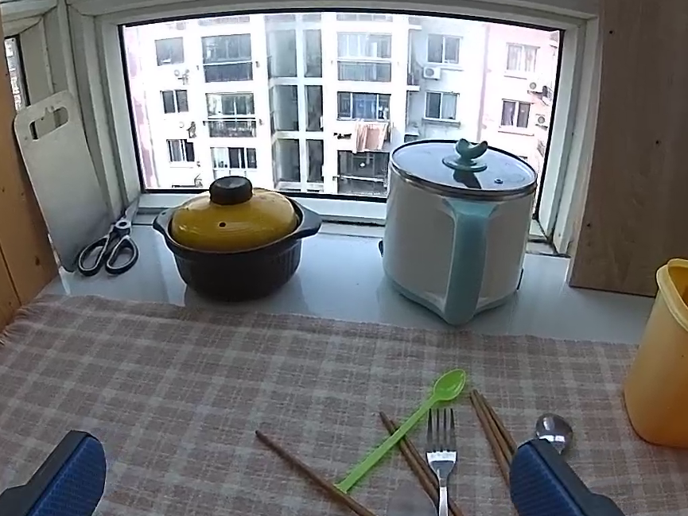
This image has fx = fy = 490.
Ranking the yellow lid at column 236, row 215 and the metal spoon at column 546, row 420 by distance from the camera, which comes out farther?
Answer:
That would be the yellow lid.
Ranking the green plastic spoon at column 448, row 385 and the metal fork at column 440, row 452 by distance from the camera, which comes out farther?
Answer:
That would be the green plastic spoon.
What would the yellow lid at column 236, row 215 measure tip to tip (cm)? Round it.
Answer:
That's around 14 centimeters.
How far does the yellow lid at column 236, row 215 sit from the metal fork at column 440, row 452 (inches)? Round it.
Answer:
I get 13 inches.
